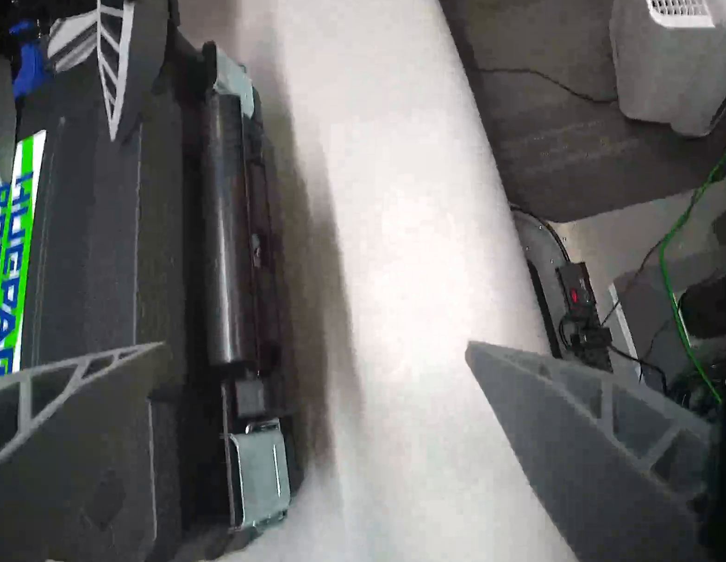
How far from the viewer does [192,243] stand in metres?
0.18

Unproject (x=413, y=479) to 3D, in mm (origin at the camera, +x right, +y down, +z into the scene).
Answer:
(26, 100, 232)

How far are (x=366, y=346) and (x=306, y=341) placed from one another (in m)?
0.04

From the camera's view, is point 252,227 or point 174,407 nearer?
point 174,407

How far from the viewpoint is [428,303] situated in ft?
0.82

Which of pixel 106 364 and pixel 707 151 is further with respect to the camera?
pixel 707 151

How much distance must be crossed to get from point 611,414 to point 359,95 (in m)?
0.26

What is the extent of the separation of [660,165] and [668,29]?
373mm

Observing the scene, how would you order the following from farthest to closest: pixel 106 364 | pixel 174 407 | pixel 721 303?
pixel 721 303 → pixel 174 407 → pixel 106 364

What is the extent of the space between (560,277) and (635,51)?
52.1 cm

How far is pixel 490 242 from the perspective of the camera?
0.816 ft

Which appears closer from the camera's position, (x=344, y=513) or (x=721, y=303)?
(x=344, y=513)

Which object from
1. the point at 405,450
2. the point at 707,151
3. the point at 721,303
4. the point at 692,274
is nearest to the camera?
the point at 405,450

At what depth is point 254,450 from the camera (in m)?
0.18

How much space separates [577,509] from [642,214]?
1.08 meters

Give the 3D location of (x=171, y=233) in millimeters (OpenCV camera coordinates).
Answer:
(-77, -18, 174)

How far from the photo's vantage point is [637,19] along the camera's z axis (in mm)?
853

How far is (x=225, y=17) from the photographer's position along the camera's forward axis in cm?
34.3

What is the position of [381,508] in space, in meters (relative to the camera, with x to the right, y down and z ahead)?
(0.011, 0.116, 0.233)

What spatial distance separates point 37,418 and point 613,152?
1266 millimetres

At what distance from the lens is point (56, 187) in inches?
7.56

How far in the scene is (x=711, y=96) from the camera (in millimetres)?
863

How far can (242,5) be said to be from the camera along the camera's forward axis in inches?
13.45
